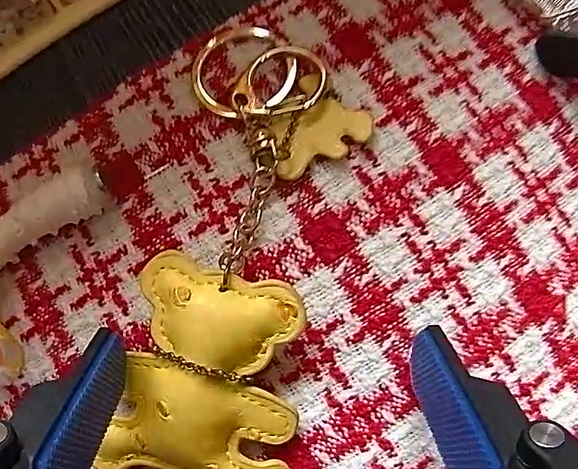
The distance from the camera to the point at (488, 104) is 0.147 meters.
The point at (465, 437) has a depth from the camera of 0.086 meters.
Seen from the camera, the point at (32, 285) lies at a depth of 0.139 meters.
distance from the point at (488, 104) to the point at (392, 210) is roughly 0.049 meters
The point at (392, 210) sits 0.141 meters from the camera.
Relative to the camera, the point at (293, 256) sits at a depth of 0.140 meters.
The z-distance from the camera to the point at (159, 188) is 0.144 meters.
